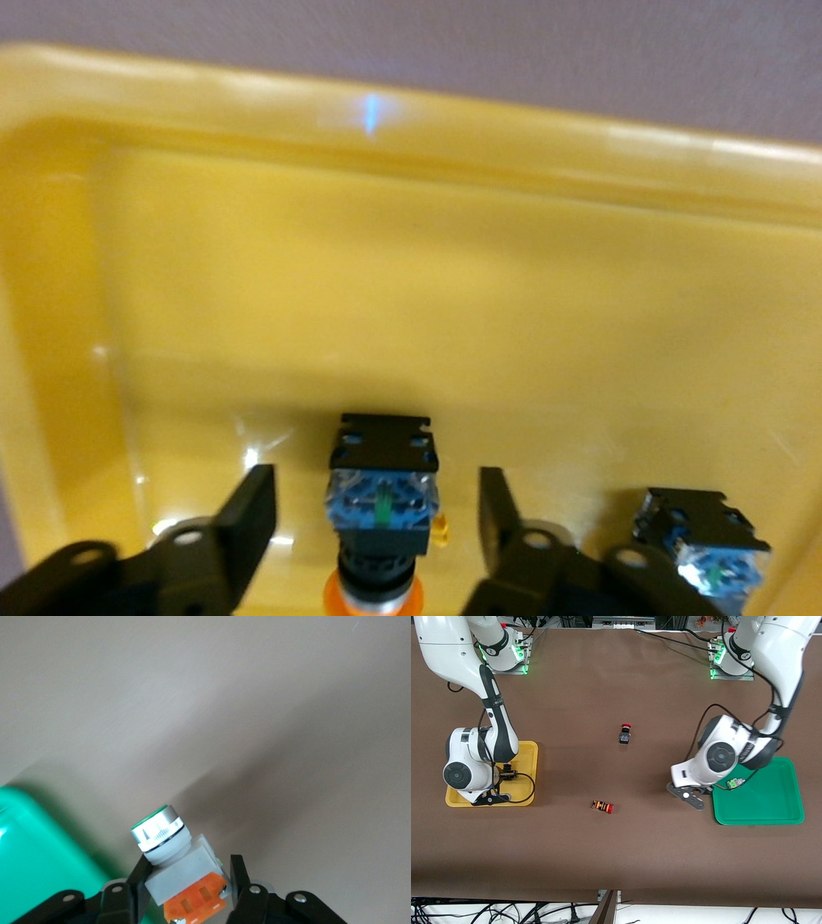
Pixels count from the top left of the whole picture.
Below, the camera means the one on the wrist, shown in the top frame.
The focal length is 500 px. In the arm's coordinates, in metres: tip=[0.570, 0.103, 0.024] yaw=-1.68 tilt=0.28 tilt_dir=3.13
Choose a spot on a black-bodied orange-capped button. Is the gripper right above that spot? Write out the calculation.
Black-bodied orange-capped button: at (383, 495)
Where the gripper would land: (380, 490)
Offset right in the image ≈ 0.001 m
Offset up in the image ≈ 0.002 m
Image right, in the arm's axes = (cos(yaw), sin(yaw)) = (cos(-1.68), sin(-1.68)) = (-0.109, -0.994)
Image up, in the arm's axes = (-sin(yaw), cos(yaw)) = (0.994, -0.109)
Move = offset right × image right + offset up × image up = 0.001 × (-0.109, -0.994) + 0.002 × (0.994, -0.109) = (0.002, -0.001) m
New position = tip + move = (0.570, 0.103) + (0.002, -0.001) = (0.572, 0.102) m
Length of the move = √(0.002² + (-0.001)²) = 0.002 m
Lined up (within 0.02 m)? 0.002 < 0.02, so yes
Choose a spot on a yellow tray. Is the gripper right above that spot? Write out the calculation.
Yellow tray: at (385, 257)
Where the gripper would land: (380, 490)
Offset right in the image ≈ 0.004 m
Offset up in the image ≈ 0.073 m
Image right, in the arm's axes = (cos(yaw), sin(yaw)) = (cos(-1.68), sin(-1.68)) = (-0.109, -0.994)
Image up, in the arm's axes = (-sin(yaw), cos(yaw)) = (0.994, -0.109)
Move = offset right × image right + offset up × image up = 0.004 × (-0.109, -0.994) + 0.073 × (0.994, -0.109) = (0.072, -0.012) m
New position = tip + move = (0.570, 0.103) + (0.072, -0.012) = (0.642, 0.091) m
Length of the move = √(0.072² + (-0.012)²) = 0.073 m
Lined up (within 0.02 m)? 0.073 ≥ 0.02, so no
